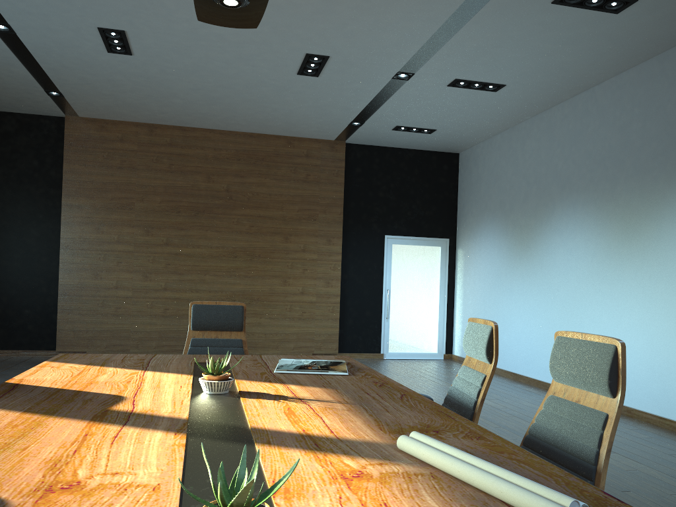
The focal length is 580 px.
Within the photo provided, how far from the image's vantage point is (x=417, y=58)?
20.5 ft

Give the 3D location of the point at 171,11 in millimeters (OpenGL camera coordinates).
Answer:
(-1525, 2460, -5349)

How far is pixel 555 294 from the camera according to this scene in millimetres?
7504

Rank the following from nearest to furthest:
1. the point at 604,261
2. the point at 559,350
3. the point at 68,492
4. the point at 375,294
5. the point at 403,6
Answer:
the point at 68,492, the point at 559,350, the point at 403,6, the point at 604,261, the point at 375,294

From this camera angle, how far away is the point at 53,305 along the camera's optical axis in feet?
29.6

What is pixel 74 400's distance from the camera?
2220 mm

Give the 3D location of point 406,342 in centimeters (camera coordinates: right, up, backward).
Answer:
(121, -109, -1033)

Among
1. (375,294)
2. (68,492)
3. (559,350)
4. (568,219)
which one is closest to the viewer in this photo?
(68,492)

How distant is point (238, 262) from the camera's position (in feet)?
31.3

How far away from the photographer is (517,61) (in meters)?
6.23

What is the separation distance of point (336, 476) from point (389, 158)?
9.22 metres

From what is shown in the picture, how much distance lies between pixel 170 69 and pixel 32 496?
644 cm

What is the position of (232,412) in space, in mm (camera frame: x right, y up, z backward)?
(-386, -480, -2130)

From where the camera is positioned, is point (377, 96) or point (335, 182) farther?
point (335, 182)

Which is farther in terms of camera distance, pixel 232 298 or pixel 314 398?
pixel 232 298

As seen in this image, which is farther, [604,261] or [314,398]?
[604,261]

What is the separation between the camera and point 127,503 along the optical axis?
1227 mm

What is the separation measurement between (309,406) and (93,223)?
25.7 ft

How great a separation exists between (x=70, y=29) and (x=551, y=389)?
5.74 m

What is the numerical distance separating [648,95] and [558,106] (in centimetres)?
162

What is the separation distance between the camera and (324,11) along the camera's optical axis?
5.24 m

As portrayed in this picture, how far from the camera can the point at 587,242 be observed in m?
6.91

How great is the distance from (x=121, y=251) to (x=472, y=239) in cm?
571
